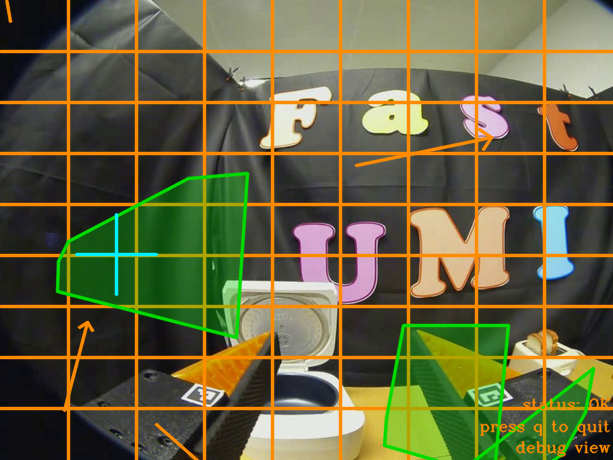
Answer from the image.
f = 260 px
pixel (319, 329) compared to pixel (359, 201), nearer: pixel (319, 329)
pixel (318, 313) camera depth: 51.0 centimetres
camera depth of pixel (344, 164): 85.4 centimetres
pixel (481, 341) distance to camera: 61.8 centimetres
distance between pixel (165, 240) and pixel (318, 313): 53.6 centimetres
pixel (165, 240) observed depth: 70.6 centimetres
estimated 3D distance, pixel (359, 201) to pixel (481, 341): 70.7 centimetres
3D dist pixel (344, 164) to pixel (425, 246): 42.5 centimetres
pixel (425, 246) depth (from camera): 72.5 centimetres
